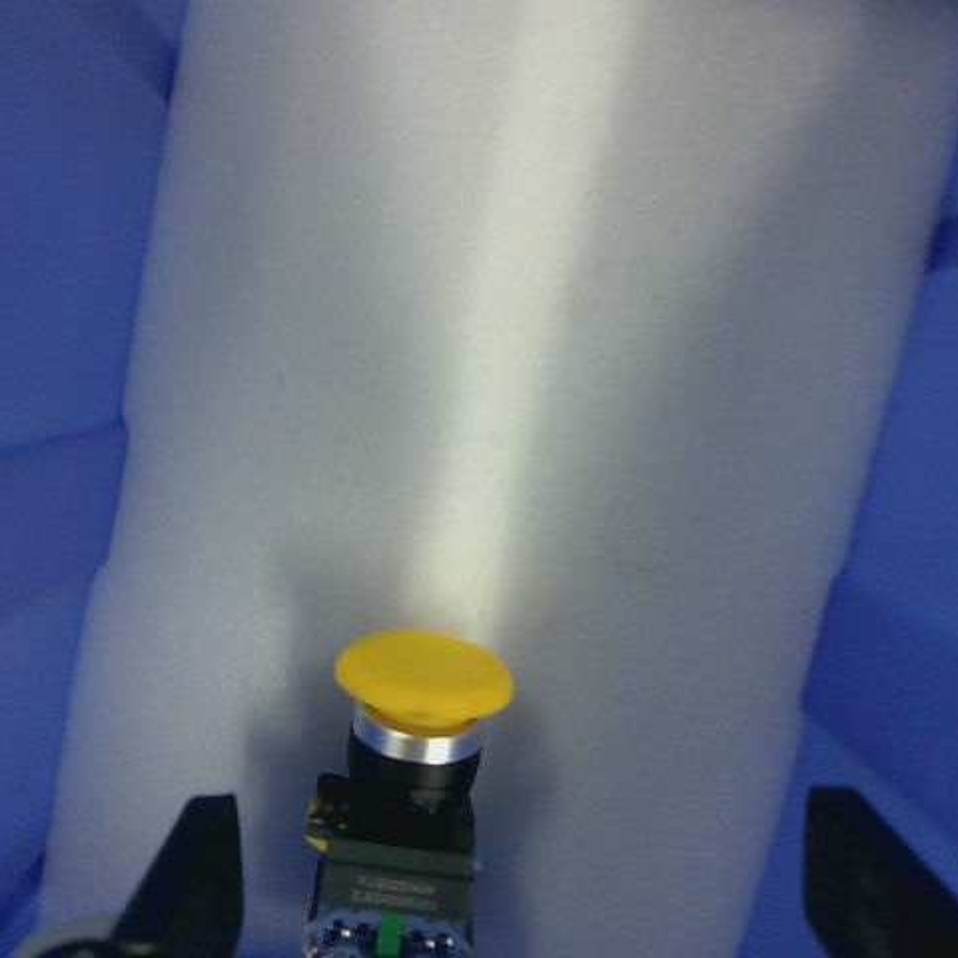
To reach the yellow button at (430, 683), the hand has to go left.
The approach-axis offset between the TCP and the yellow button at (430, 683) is 4.1 cm.
